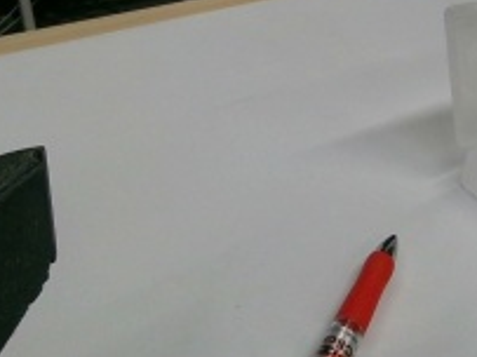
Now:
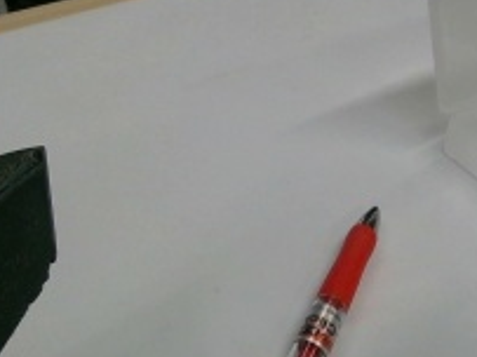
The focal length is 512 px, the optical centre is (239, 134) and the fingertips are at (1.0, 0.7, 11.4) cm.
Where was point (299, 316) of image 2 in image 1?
[317, 336]
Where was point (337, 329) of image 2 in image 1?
[353, 351]
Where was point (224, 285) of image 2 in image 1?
[244, 302]
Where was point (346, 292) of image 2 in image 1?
[363, 316]
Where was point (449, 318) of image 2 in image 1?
[463, 347]
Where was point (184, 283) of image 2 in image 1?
[204, 297]
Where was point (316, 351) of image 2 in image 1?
out of view
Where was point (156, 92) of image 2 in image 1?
[179, 113]
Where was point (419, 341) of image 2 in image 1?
out of view
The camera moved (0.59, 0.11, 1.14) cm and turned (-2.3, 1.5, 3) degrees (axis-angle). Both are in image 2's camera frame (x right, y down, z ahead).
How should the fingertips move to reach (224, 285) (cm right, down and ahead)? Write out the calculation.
In image 1: (244, 302)
Lens distortion: small
Corrected for the turn = (244, 302) rotated by (2.3, -1.5, -3) degrees = (239, 279)
Disparity in x = 239 - 224 = 15 px
Pixels from centre = 239 - 239 = 0 px
Depth = (focal length * move right - pixels from centre * move ahead) / disparity = (512 * 0.59 - 0 * 1.14) / 15 = (302.08 - 0) / 15 = 302.08 / 15 = 20.1 cm
Right of the camera = (x - centre x) * depth / focal length = (224 - 239) * 20.1 / 512 = -0.6 cm
Down from the camera = (y - centre y) * depth / focal length = (285 - 134) * 20.1 / 512 = 5.9 cm
Offset = (right, down, depth) - fingertips = (-0.6, 5.9, 20.1) - (1.0, 0.7, 11.4) = (-1.6, 5.2, 8.7) cm
Between the fingers? no
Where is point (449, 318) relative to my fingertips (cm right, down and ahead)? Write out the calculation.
In image 1: (463, 347)
Lens distortion: small
Corrected for the turn = (463, 347) rotated by (2.3, -1.5, -3) degrees = (454, 310)
Disparity in y = 310 - 318 = -8 px, too small to triangulate
Estimated depth ~ 18.5 cm
Right of the camera = (x - centre x) * depth / focal length = (449 - 239) * 18.5 / 512 = 7.6 cm
Down from the camera = (y - centre y) * depth / focal length = (318 - 134) * 18.5 / 512 = 6.6 cm
Offset = (right, down, depth) - fingertips = (7.6, 6.6, 18.5) - (1.0, 0.7, 11.4) = (6.6, 5.9, 7.1) cm
Between the fingers? no
